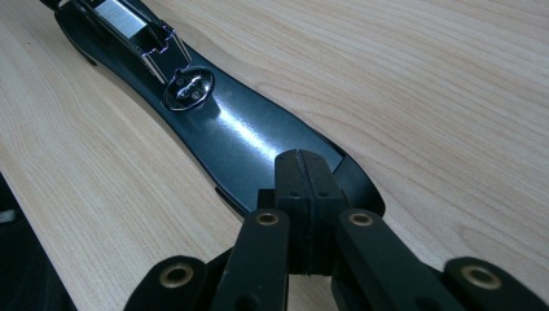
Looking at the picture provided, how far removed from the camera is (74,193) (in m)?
0.148

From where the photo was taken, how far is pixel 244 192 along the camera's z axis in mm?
118

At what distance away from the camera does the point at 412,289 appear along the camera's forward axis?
4.1cm

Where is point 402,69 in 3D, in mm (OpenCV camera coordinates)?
(68, -46, 149)

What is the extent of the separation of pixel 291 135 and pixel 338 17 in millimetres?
94

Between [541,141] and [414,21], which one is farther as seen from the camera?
[414,21]

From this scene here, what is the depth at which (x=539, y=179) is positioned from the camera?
0.116m

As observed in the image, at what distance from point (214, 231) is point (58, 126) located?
123 millimetres

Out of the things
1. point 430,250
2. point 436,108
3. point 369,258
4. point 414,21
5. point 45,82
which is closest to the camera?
point 369,258

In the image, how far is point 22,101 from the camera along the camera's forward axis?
7.22 inches

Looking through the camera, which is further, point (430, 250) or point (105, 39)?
point (105, 39)

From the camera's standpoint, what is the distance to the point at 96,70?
18.5 centimetres

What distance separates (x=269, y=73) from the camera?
16.2 centimetres

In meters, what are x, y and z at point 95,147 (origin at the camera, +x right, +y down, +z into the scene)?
(-0.101, -0.005, 0.159)

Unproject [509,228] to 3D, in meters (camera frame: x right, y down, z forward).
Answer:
(0.093, 0.029, 0.110)

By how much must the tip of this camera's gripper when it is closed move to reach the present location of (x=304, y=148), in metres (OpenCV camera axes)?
(0.005, -0.009, 0.010)

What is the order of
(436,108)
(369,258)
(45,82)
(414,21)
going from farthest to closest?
(45,82) → (414,21) → (436,108) → (369,258)

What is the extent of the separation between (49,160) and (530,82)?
256 mm

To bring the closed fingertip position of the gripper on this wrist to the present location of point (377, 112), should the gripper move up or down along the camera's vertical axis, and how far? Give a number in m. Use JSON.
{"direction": "up", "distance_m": 0.028}

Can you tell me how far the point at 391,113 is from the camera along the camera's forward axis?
139mm

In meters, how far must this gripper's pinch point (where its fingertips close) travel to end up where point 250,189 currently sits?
0.021

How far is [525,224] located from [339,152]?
0.253 ft

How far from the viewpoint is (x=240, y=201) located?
117 millimetres

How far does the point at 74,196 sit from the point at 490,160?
0.202m

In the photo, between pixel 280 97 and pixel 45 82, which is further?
pixel 45 82

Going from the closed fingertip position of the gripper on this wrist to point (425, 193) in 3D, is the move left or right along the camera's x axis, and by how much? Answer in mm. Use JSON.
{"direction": "right", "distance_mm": 56}

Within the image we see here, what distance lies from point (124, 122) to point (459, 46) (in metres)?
0.190
